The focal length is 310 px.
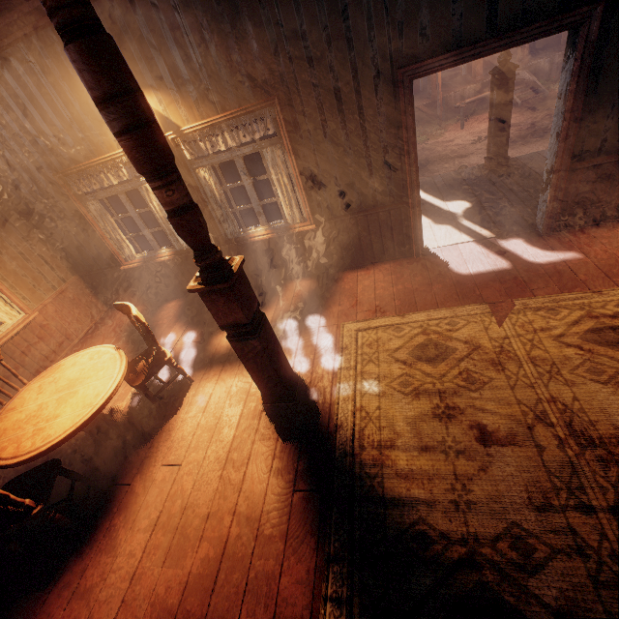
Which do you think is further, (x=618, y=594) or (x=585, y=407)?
(x=585, y=407)

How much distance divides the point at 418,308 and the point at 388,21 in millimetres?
2990

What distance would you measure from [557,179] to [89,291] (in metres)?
7.68

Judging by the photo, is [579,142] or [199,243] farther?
[579,142]

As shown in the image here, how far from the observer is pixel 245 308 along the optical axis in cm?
241

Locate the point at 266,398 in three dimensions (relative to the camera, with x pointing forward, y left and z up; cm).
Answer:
(313, 44, -91)

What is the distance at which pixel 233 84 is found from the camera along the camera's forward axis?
3590 millimetres

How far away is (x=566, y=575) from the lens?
176 cm

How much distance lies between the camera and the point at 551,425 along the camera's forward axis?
2.38 m

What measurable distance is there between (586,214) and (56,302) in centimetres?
816

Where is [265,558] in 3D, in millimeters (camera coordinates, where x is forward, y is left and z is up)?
(2275, 324, -1831)

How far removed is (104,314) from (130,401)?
3043 millimetres

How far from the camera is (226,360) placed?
408 centimetres

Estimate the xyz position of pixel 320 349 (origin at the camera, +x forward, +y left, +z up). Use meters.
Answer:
(3.74, -0.13, -0.49)

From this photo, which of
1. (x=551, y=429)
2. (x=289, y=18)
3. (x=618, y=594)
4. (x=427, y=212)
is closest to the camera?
(x=618, y=594)

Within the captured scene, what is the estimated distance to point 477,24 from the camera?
3014 millimetres

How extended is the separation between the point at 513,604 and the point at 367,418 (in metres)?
1.43

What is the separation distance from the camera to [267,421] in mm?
3178

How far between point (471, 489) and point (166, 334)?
4.52m

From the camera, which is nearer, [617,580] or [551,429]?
[617,580]

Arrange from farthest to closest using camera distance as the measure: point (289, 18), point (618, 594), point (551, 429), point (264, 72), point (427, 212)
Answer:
1. point (427, 212)
2. point (264, 72)
3. point (289, 18)
4. point (551, 429)
5. point (618, 594)

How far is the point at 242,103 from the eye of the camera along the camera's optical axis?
12.2ft

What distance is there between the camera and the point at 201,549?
2.44 meters
